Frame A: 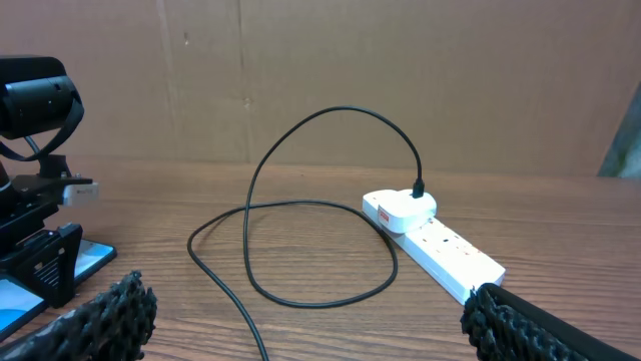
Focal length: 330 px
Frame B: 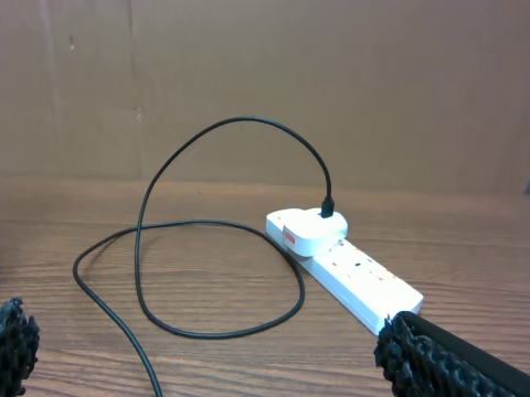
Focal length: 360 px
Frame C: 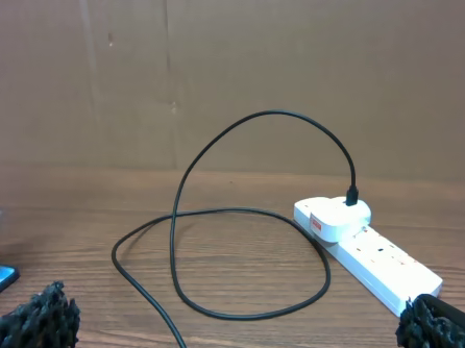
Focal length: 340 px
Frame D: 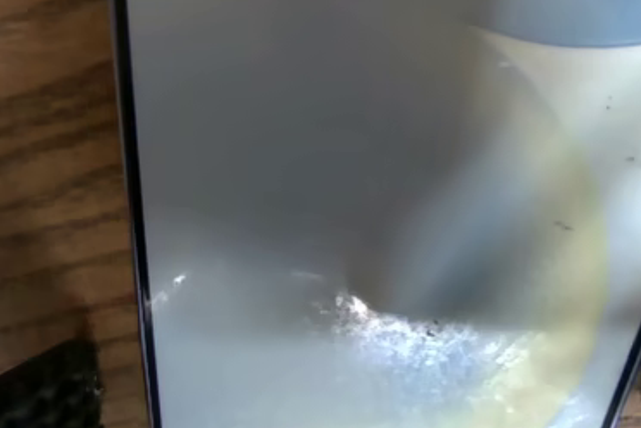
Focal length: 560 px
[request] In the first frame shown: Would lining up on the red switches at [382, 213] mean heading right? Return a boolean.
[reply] true
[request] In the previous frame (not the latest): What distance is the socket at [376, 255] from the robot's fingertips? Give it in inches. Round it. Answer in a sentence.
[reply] The Euclidean distance from the gripper fingertips to the socket at [376, 255] is 12 inches.
